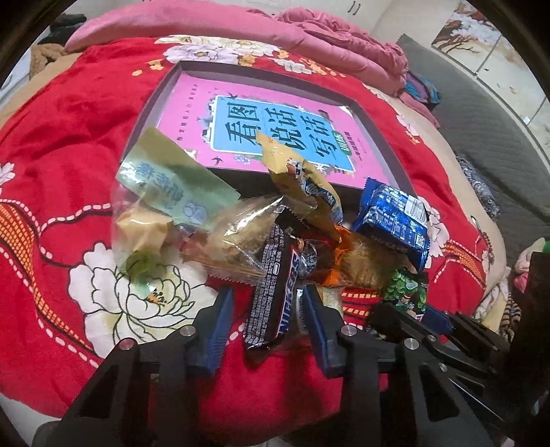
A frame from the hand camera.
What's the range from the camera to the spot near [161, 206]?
About 113 mm
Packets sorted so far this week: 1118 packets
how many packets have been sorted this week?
1118 packets
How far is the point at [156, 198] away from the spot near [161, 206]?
About 6 mm
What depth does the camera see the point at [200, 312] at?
About 91 mm
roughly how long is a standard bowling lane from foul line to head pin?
It's 60 feet, or about 18.3 metres, from the foul line to the head pin.
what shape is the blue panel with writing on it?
Rectangular
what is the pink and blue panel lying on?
It's lying on the bed, on top of the red floral cover.
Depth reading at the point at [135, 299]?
About 104 mm
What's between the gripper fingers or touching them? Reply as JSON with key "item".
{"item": "dark shiny wrapped packet"}
